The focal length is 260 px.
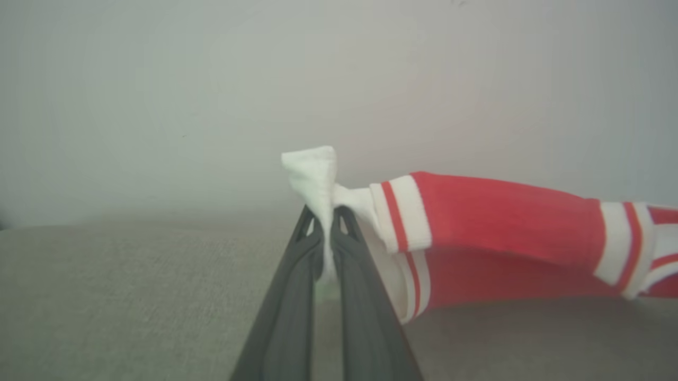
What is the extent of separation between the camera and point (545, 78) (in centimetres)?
33.9

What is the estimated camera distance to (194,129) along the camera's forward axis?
36.1 centimetres

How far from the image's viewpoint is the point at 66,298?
18.5 centimetres

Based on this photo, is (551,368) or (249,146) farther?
(249,146)

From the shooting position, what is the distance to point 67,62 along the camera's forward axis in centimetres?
31.0

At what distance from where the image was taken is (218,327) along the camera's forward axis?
0.18 metres

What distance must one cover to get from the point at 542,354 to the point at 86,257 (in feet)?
1.30

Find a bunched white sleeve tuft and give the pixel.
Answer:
[312, 170]

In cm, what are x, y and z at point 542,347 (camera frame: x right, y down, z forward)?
(17.0, 13.7, 20.6)

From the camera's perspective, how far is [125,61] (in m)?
0.31

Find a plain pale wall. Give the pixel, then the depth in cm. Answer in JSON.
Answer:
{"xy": [211, 80], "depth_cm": 32.9}

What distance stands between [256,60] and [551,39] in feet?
1.22

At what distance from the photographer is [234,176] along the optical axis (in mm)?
399

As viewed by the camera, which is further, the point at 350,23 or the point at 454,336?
the point at 350,23

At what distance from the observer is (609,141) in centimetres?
38.8

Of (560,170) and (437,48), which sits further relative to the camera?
(560,170)

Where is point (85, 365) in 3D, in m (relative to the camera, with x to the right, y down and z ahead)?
(-0.155, 0.113, 0.148)

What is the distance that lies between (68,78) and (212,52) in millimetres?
200

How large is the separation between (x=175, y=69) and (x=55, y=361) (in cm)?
30.9
